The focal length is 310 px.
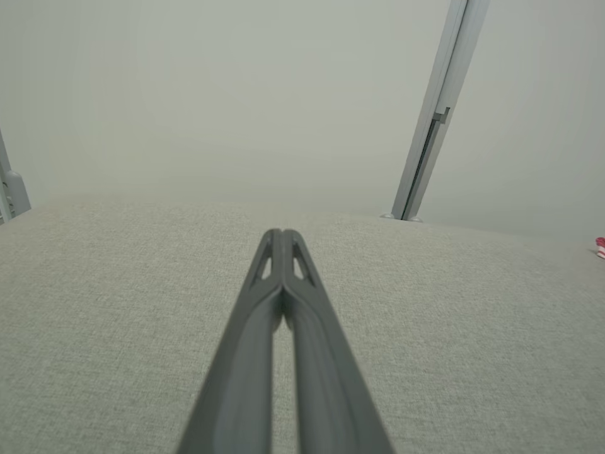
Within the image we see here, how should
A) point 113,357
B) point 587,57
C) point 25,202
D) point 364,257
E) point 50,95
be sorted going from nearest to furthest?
point 113,357 < point 364,257 < point 587,57 < point 50,95 < point 25,202

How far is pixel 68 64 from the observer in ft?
2.11

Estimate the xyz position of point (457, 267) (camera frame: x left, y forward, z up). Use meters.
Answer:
(-0.178, 0.361, -0.045)

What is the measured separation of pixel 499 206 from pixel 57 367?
0.88 m

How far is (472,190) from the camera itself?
755 mm

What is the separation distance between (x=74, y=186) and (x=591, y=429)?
1024mm

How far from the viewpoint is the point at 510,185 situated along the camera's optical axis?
2.438 ft

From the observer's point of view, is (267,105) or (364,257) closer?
(364,257)

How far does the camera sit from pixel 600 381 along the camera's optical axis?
0.791 feet

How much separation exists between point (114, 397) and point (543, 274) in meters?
0.45

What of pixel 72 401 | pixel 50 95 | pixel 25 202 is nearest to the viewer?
pixel 72 401

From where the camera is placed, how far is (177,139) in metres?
0.72

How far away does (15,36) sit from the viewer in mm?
614

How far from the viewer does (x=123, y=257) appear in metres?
0.31

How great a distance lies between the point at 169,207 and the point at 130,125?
0.41 metres

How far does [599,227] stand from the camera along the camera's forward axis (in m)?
0.79

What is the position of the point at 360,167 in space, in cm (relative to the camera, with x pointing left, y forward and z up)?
(-13.9, 73.4, 14.3)

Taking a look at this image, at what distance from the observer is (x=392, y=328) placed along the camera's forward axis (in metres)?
0.26

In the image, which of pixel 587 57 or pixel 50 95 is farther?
pixel 50 95

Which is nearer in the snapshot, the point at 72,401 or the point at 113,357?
the point at 72,401

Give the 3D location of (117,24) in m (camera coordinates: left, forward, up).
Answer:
(0.386, 0.602, 0.423)

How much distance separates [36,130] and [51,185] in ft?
0.49

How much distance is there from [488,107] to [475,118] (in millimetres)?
31
